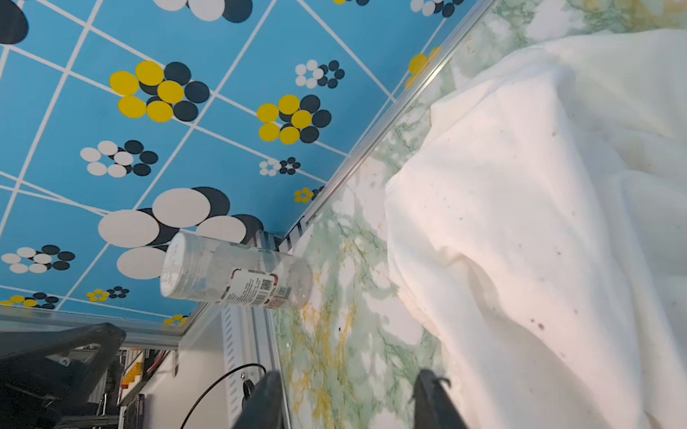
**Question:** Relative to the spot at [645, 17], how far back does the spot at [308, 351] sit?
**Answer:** 0.19 m

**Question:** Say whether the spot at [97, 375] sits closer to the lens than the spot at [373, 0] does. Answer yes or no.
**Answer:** yes

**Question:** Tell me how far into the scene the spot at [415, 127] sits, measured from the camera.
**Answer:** 0.41 m

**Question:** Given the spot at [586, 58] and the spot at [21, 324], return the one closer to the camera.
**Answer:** the spot at [586, 58]

